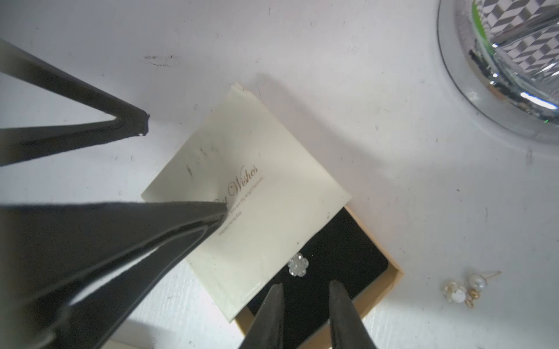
[request] The cream cardboard drawer-style jewelry box near column 256, row 169: does the gripper go up or down in its camera picture to point straight at it?
[reply] Up.
[request] Determine the axial distance between the fingertips and the cream cardboard drawer-style jewelry box near column 256, row 169. Report lengths in metres.
[reply] About 0.041 meters.
[request] In this picture, the cream cardboard drawer-style jewelry box near column 256, row 169 is left of the gripper or right?
[reply] Left.
